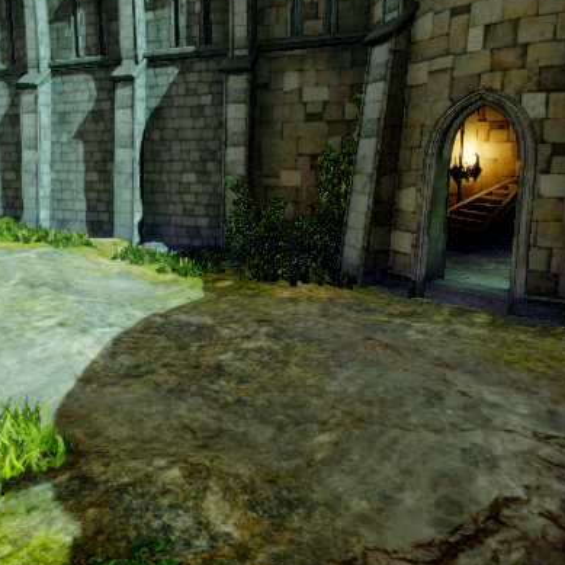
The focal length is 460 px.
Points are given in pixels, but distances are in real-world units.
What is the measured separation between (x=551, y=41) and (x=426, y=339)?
551 centimetres

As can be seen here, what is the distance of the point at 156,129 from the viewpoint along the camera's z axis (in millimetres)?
13430

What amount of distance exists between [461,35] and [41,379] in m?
8.96

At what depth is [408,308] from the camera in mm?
8959

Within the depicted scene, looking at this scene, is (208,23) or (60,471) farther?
(208,23)

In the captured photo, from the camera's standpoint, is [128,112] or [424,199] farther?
[128,112]

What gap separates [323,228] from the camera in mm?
11990

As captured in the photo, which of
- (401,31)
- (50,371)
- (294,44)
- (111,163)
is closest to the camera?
(50,371)

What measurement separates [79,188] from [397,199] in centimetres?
1025

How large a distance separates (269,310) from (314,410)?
3448mm

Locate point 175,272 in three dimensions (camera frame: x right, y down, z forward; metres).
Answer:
(-2.52, -0.28, 10.82)

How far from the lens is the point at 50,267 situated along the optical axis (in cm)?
981

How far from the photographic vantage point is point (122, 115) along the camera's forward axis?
13.1m

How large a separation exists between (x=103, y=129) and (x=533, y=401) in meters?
13.5

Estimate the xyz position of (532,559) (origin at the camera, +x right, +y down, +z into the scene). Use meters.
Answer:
(1.61, 1.76, 3.25)

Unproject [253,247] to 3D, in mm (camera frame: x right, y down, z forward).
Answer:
(-775, -967, 12218)

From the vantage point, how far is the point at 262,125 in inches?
487

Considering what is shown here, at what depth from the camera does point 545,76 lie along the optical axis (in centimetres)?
775

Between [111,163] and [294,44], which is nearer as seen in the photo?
[294,44]

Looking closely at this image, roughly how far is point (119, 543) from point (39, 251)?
994cm

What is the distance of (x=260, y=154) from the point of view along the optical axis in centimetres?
1250

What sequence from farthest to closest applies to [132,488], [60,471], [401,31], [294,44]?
[294,44], [401,31], [60,471], [132,488]

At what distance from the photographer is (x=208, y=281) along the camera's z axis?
10.3m
